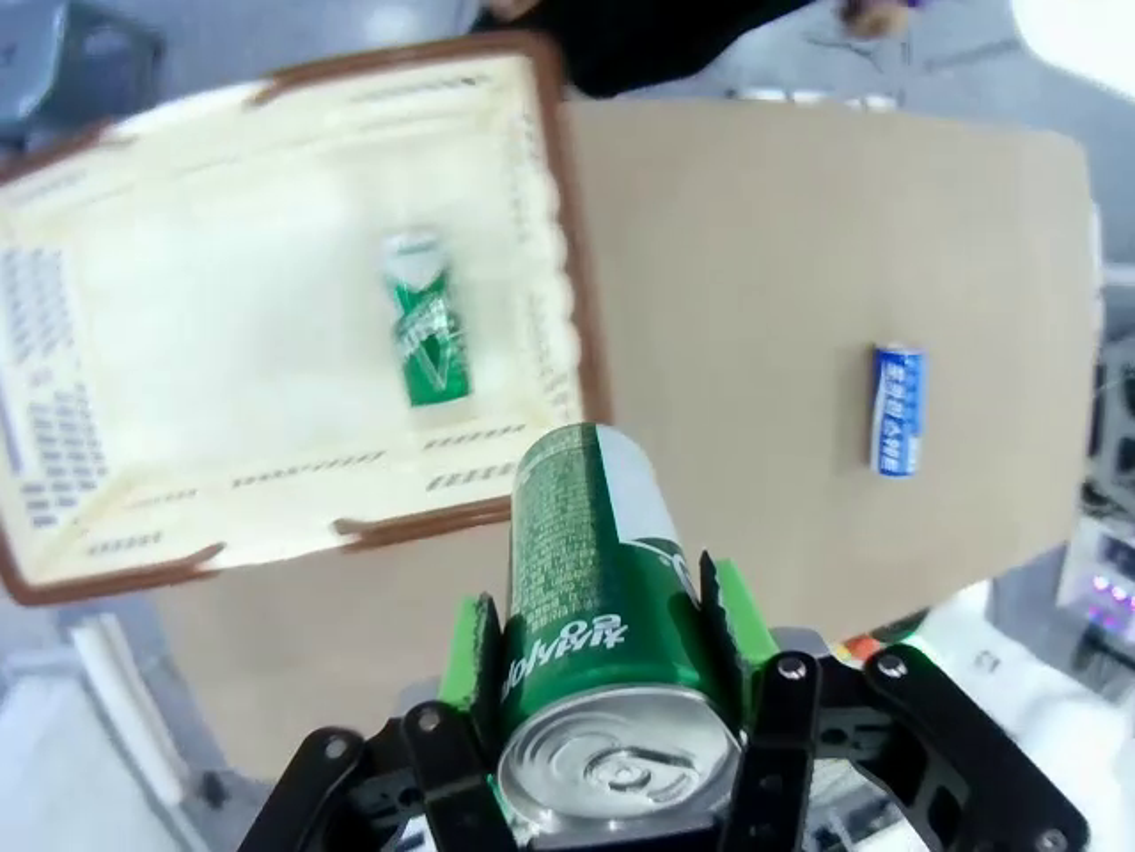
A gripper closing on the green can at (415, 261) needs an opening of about 4 centimetres.
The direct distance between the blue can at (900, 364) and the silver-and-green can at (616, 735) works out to 57 centimetres.
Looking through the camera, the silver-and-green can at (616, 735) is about 10 centimetres away.
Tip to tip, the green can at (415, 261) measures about 13 centimetres.
